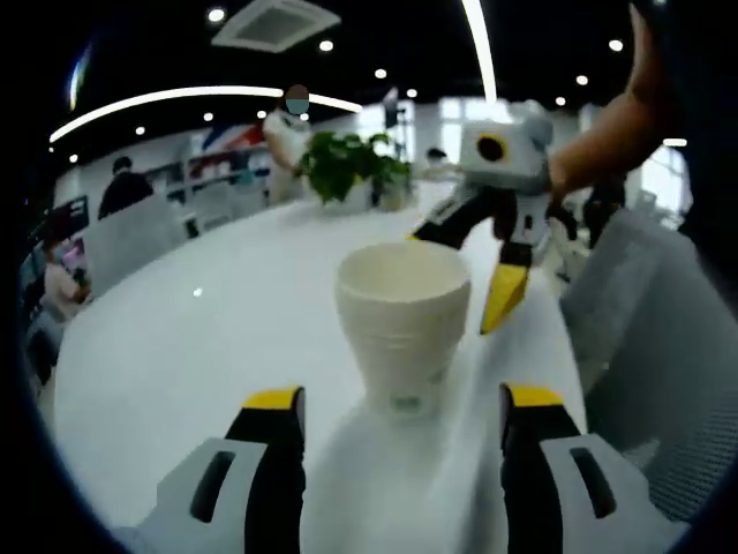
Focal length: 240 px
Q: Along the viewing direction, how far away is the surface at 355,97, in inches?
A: 185.6
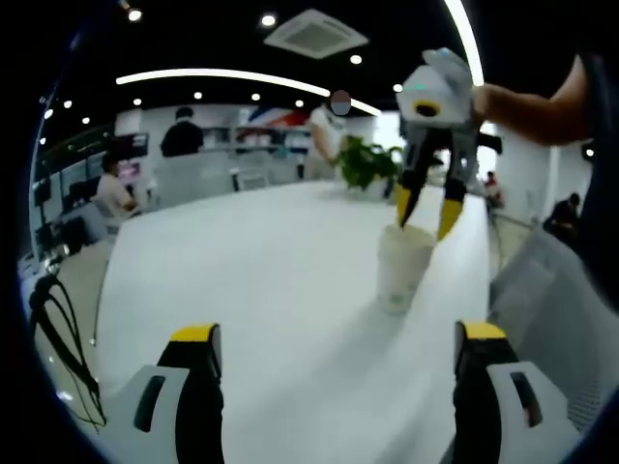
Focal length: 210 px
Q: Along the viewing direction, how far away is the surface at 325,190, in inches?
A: 45.4
